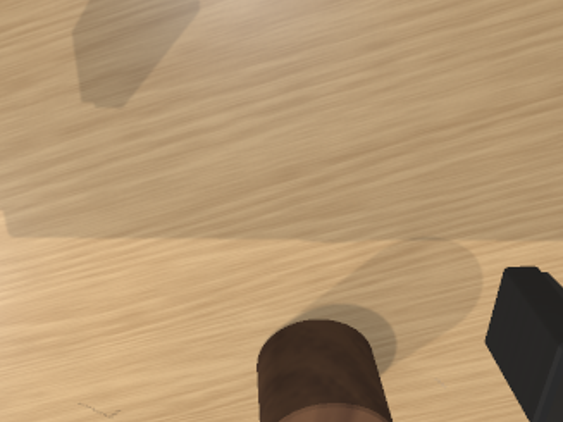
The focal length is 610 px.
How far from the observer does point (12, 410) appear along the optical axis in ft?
0.562

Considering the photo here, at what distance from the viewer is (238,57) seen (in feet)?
0.414

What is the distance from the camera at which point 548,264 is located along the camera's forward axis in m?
0.158

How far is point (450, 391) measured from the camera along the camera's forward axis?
17.8 cm

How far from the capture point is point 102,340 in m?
0.160

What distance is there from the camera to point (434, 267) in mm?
156

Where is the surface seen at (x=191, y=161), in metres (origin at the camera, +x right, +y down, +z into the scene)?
(-0.020, -0.011, 0.137)

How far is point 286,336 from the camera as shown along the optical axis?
6.23 inches

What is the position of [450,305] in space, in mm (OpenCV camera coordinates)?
(43, 25, 163)

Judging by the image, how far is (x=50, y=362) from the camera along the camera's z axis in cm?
16.3
